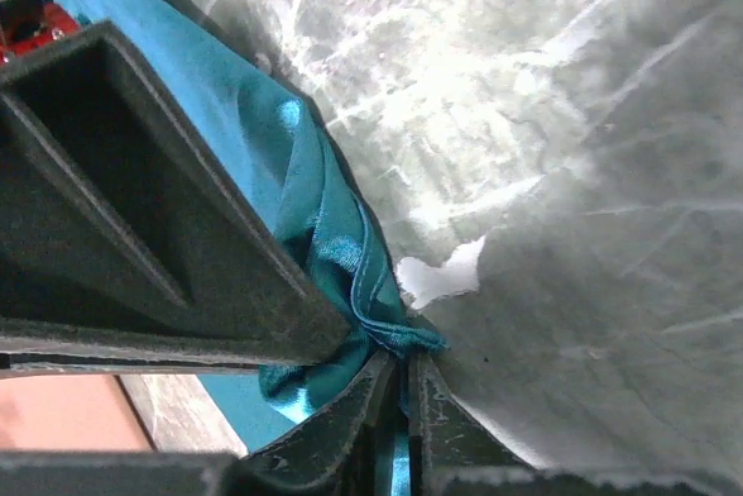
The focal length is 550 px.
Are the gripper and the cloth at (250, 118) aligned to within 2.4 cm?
Nope.

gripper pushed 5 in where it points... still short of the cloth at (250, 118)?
Nope.

